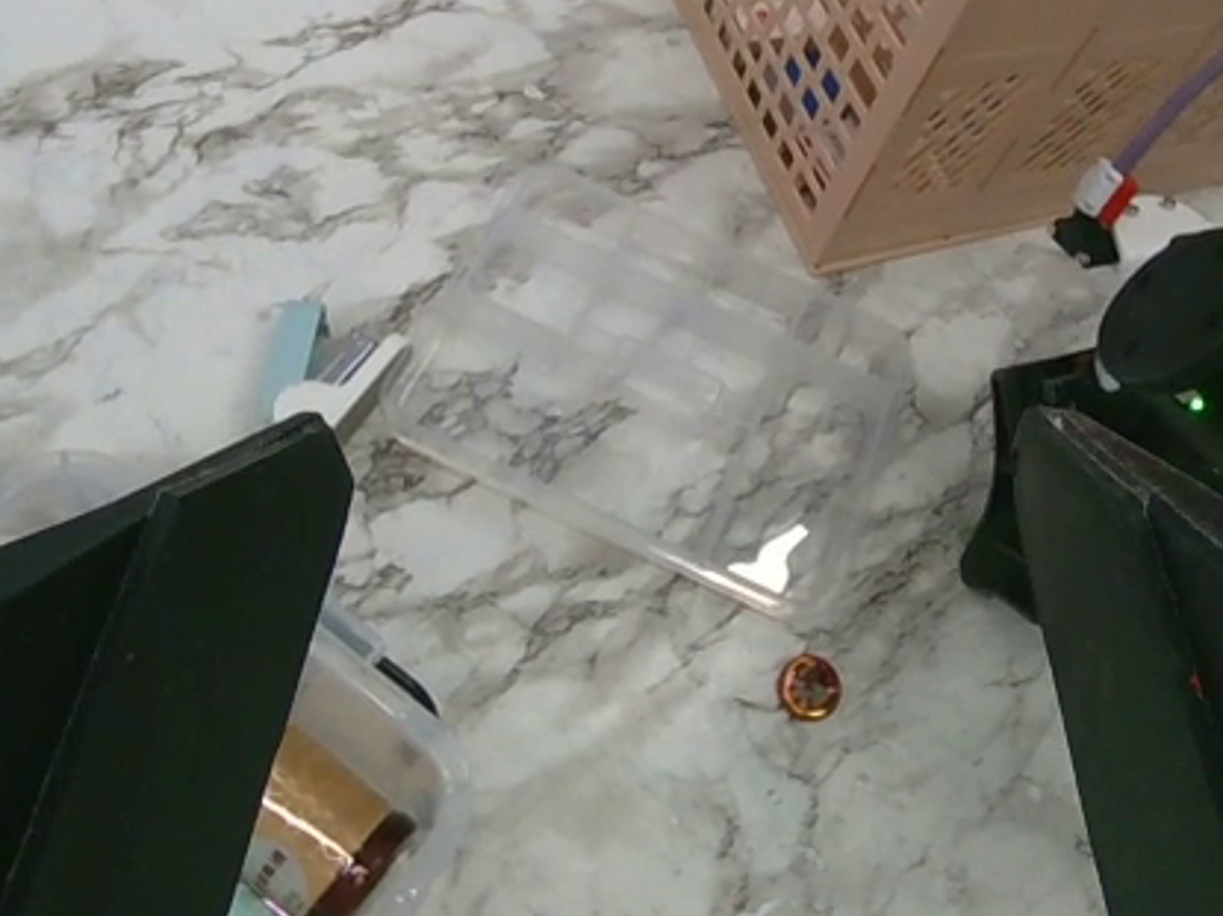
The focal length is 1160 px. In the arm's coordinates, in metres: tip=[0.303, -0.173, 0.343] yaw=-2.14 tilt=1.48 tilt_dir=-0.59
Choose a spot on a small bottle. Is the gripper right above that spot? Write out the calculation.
Small bottle: pixel (325, 837)
Spot straight below the gripper: (471, 851)
Offset right in the image ≈ -0.048 m
Offset up in the image ≈ -0.005 m
Image right, in the arm's axes = (cos(yaw), sin(yaw)) = (cos(-2.14), sin(-2.14)) = (-0.539, -0.842)
Image up, in the arm's axes = (-sin(yaw), cos(yaw)) = (0.842, -0.539)
Move = offset right · image right + offset up · image up = -0.048 · (-0.539, -0.842) + (-0.005) · (0.842, -0.539) = (0.022, 0.043) m
Target = tip + move = (0.303, -0.173) + (0.022, 0.043) = (0.325, -0.130) m
Length of the move = √(0.022² + 0.043²) = 0.048 m
Lined up (within 0.02 m)? 0.048 ≥ 0.02, so no
